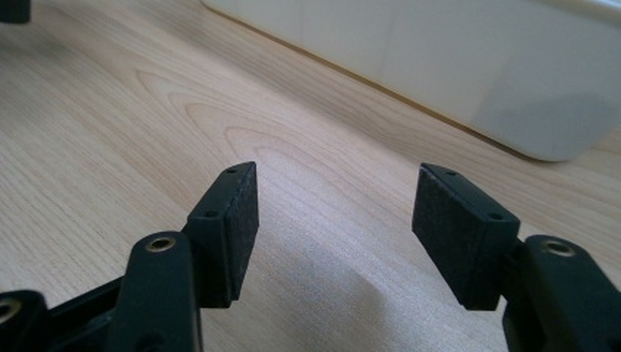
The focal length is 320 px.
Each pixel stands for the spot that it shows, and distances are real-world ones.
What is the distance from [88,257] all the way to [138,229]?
0.020 metres

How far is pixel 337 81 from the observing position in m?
0.199

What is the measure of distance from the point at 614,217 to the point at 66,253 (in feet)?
0.792

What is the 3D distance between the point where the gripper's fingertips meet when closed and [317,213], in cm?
3.1

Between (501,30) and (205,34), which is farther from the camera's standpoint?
(205,34)

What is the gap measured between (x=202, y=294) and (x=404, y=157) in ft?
0.403

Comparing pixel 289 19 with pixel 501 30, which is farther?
pixel 289 19

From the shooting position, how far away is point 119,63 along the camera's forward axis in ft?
0.642

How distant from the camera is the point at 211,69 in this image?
0.650 feet

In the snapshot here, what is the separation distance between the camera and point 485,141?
0.175m

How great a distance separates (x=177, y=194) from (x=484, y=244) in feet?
0.399

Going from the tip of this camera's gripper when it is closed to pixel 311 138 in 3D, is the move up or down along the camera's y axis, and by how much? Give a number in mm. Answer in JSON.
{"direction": "up", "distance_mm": 26}

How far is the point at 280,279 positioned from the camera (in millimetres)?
122

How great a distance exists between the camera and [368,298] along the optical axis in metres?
0.120

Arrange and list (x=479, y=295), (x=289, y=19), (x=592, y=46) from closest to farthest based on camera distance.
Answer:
(x=479, y=295), (x=592, y=46), (x=289, y=19)

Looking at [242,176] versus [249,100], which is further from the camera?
[249,100]

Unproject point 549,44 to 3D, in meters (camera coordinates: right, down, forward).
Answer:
(0.096, -0.052, 0.126)

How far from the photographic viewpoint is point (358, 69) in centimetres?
19.2

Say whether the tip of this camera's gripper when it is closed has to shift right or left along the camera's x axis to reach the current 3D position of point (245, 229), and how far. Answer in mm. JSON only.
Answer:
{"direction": "left", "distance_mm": 26}

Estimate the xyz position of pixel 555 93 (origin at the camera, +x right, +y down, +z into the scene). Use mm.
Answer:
(106, -36, 137)

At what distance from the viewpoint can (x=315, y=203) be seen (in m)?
0.144

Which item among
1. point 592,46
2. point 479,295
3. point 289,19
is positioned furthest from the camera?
point 289,19

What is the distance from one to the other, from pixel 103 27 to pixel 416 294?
0.256 meters

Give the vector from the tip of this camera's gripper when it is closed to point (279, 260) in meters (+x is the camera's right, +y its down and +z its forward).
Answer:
(-0.021, 0.027, 0.014)

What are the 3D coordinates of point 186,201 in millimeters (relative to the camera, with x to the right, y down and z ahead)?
(-54, 11, 140)

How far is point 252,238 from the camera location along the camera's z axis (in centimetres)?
9.6

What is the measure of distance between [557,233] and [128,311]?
0.169 meters
